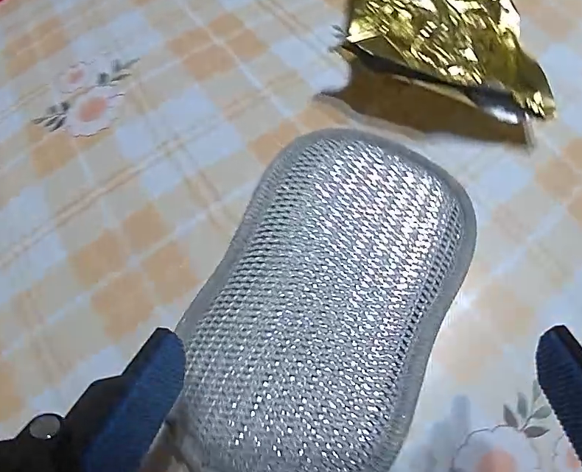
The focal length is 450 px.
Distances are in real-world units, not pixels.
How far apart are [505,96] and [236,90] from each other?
14.3cm

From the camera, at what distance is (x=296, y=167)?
0.630 ft

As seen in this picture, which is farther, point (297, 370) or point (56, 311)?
point (56, 311)

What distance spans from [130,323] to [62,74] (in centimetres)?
17.8

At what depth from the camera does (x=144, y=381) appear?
95mm

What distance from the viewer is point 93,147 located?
0.230 meters

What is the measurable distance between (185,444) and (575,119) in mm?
261

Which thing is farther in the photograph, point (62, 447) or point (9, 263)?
point (9, 263)

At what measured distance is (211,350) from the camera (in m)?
0.162

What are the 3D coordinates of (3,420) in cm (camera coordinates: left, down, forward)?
(13.7, 8.6, 16.7)

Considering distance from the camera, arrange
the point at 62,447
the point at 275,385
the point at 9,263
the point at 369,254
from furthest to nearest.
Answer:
the point at 9,263 → the point at 369,254 → the point at 275,385 → the point at 62,447

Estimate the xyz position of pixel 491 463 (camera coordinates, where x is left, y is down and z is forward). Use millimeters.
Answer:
(-76, 93, 152)

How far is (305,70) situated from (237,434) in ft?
0.631

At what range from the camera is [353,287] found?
16.9 cm

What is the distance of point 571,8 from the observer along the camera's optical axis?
9.70 inches

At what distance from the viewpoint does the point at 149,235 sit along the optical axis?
20.5 cm

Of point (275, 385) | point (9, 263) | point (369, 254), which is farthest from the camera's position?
point (9, 263)

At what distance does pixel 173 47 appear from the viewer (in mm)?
262

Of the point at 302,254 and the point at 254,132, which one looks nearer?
the point at 302,254

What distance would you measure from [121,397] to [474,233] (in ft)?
0.505

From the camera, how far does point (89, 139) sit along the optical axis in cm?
23.3

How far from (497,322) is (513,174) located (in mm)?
80

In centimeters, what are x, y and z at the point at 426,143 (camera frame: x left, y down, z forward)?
(-6.8, -4.7, 22.1)
